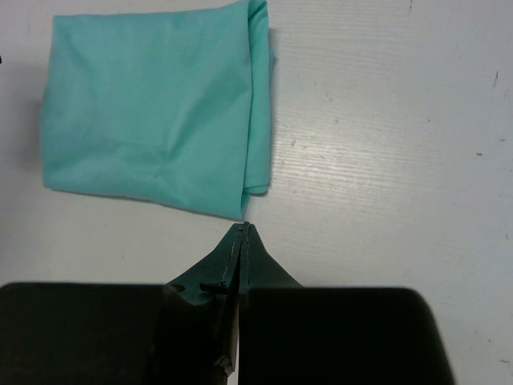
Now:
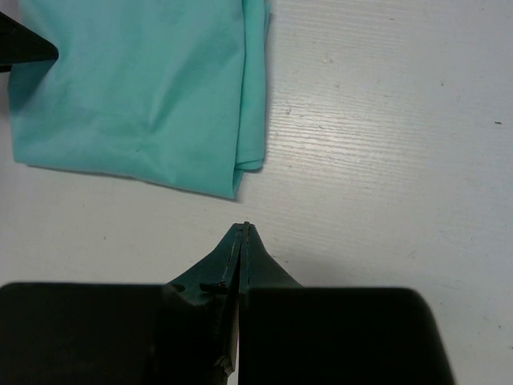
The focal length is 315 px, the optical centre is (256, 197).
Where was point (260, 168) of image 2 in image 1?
[266, 193]
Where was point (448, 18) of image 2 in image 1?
[432, 64]
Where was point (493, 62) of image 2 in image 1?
[472, 102]
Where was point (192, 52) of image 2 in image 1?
[207, 91]
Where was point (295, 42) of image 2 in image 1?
[298, 82]
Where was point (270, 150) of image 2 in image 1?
[277, 177]
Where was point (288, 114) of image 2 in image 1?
[292, 145]
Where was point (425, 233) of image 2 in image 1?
[418, 253]
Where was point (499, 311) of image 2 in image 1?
[489, 327]
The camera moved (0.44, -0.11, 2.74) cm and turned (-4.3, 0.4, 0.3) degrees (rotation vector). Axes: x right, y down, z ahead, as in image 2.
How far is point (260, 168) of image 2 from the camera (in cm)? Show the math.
Match in image 1: (266, 193)
Lens distortion: small
Corrected for the turn = (266, 193) rotated by (4.3, -0.4, -0.3) degrees = (264, 169)
Shift in x = 264 - 260 = 4 px, too small to triangulate
Depth ~ 28.2 cm
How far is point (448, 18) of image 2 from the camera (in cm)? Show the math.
Match in image 1: (432, 64)
Lens distortion: small
Corrected for the turn = (432, 64) rotated by (4.3, -0.4, -0.3) degrees = (435, 35)
Shift in y = 35 - 18 = 17 px
Pixels from centre = 35 - 197 = -162 px
Depth = (focal length * move down - pixels from centre * move ahead) / shift = (315 * (-0.11) - (-162) * 2.74) / 17 = (-34.65 - (-443.88)) / 17 = 409.23 / 17 = 24.1 cm
